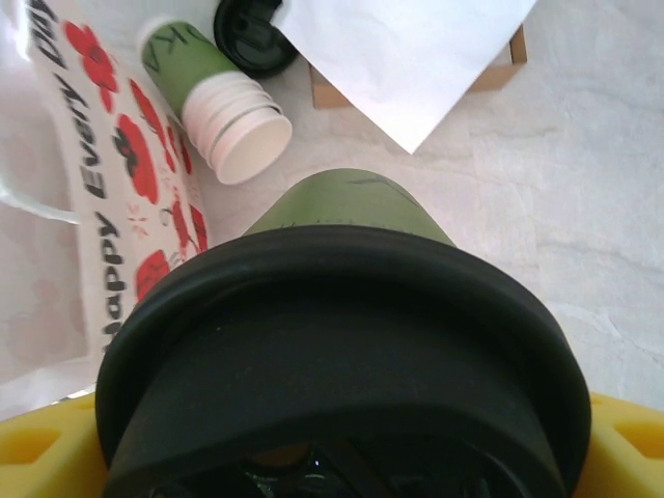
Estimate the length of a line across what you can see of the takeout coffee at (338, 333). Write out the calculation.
Actual size ≈ 6.5 cm
Edges: (119, 333), (561, 333)
Size in pixels = 561 - 119 = 442 px
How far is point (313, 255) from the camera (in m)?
0.055
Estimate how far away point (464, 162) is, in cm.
43.6
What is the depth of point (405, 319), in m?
0.056
